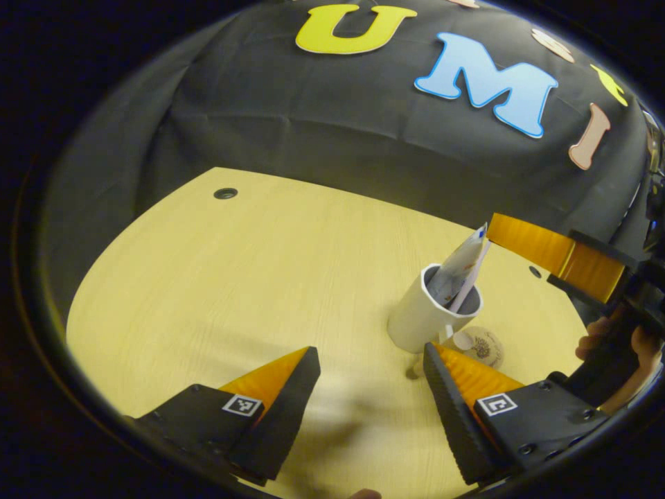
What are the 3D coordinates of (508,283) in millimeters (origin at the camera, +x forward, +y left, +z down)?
(418, -430, 96)

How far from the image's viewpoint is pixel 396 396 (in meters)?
0.203

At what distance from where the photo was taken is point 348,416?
178mm

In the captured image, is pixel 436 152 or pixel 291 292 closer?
pixel 291 292

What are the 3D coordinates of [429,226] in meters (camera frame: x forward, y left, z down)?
(0.540, -0.253, -0.072)

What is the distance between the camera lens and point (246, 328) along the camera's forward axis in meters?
0.249

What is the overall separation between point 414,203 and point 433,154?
165 mm

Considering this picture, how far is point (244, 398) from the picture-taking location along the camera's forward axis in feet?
0.238

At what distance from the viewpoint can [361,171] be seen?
549mm

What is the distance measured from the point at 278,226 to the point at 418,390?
1.276 ft

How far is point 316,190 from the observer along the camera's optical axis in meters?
0.585

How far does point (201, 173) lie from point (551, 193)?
3.796 feet

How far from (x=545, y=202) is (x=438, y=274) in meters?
0.598

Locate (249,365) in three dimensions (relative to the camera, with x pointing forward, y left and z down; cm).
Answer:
(21.0, 10.2, 14.6)

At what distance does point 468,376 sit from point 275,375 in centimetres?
10.7

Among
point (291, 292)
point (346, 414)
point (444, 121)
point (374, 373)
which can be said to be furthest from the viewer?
point (444, 121)

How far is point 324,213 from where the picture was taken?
19.41 inches

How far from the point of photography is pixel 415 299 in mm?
222

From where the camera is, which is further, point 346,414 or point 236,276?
point 236,276

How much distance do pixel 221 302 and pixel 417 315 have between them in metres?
0.251

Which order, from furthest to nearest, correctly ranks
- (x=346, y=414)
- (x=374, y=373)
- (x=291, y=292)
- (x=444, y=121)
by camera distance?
1. (x=444, y=121)
2. (x=291, y=292)
3. (x=374, y=373)
4. (x=346, y=414)

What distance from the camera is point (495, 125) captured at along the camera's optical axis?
0.360 meters

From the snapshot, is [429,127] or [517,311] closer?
[517,311]
